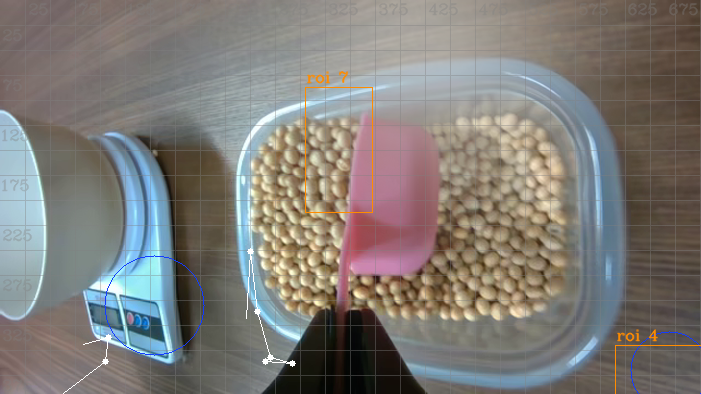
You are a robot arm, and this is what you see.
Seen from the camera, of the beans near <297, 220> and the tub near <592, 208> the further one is the beans.
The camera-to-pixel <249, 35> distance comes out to 27.6 centimetres.
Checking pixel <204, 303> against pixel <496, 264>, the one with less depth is pixel <496, 264>.
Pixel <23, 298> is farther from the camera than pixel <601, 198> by 20.1 centimetres.
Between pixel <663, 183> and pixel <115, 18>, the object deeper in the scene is pixel <115, 18>.
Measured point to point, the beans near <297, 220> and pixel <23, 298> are 30.2 centimetres apart.
